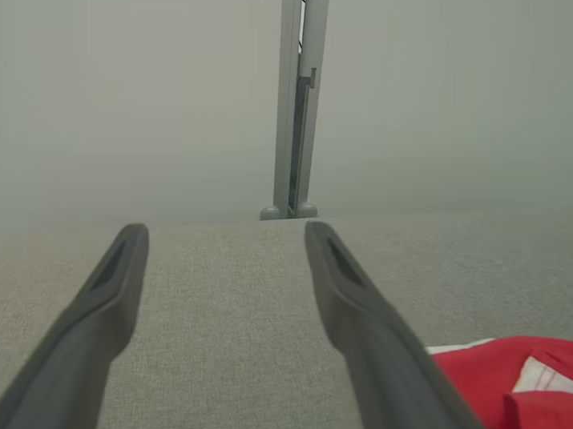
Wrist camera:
Give me the range from the camera to the spot at (409,284). I need it in inches. Answer in JSON.
Answer:
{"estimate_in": 14.9}
So how far away from us is the spot at (522,41) in this picture? I need it in inches. Answer in JSON.
Answer:
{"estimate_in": 28.7}
Checking: how far is the spot at (252,218) from my camera right now? I need it in inches. Answer in JSON.
Answer:
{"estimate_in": 31.8}
From this vantage point, how far off is the spot at (2,156)? I need it in inches. Answer in JSON.
Answer:
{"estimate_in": 25.4}
How far apart are the spot at (436,2) and the spot at (522,41) in real space, point to point? I need it in inches. Answer in JSON.
Answer:
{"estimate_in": 7.0}
the spot at (436,2) or the spot at (75,276) nearer to camera
Answer in JSON.
Answer:
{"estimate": "spot at (75,276)"}
